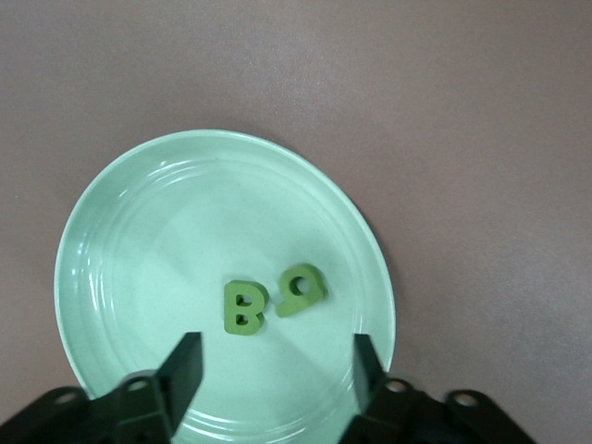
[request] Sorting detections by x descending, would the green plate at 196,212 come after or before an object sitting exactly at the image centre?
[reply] after
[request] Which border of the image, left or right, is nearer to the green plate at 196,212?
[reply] left
